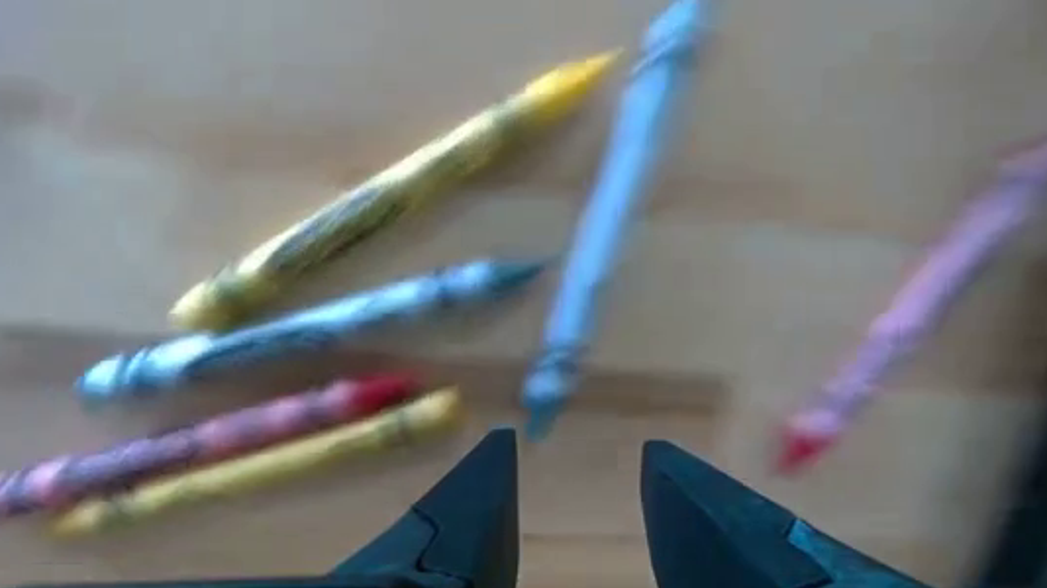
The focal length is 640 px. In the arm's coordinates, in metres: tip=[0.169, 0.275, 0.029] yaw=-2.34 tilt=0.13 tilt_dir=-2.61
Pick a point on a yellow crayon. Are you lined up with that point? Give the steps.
Yellow crayon: pixel (220, 302)
Going straight down, the gripper lands at: (561, 371)
Offset right in the image ≈ -0.070 m
Offset up in the image ≈ 0.020 m
Image right, in the arm's axes = (cos(yaw), sin(yaw)) = (cos(-2.34), sin(-2.34)) = (-0.696, -0.718)
Image up, in the arm's axes = (-sin(yaw), cos(yaw)) = (0.718, -0.696)
Move = offset right · image right + offset up · image up = -0.070 · (-0.696, -0.718) + 0.020 · (0.718, -0.696) = (0.063, 0.036) m
New position = tip + move = (0.169, 0.275) + (0.063, 0.036) = (0.232, 0.311) m
Length of the move = √(0.063² + 0.036²) = 0.073 m
Lined up (within 0.02 m)? 0.073 ≥ 0.02, so no
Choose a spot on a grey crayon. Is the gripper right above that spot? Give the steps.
Grey crayon: pixel (173, 363)
Going straight down, the gripper lands at: (561, 371)
Offset right in the image ≈ -0.080 m
Offset up in the image ≈ 0.008 m
Image right, in the arm's axes = (cos(yaw), sin(yaw)) = (cos(-2.34), sin(-2.34)) = (-0.696, -0.718)
Image up, in the arm's axes = (-sin(yaw), cos(yaw)) = (0.718, -0.696)
Move = offset right · image right + offset up · image up = -0.080 · (-0.696, -0.718) + 0.008 · (0.718, -0.696) = (0.061, 0.052) m
New position = tip + move = (0.169, 0.275) + (0.061, 0.052) = (0.230, 0.327) m
Length of the move = √(0.061² + 0.052²) = 0.080 m
Lined up (within 0.02 m)? 0.080 ≥ 0.02, so no
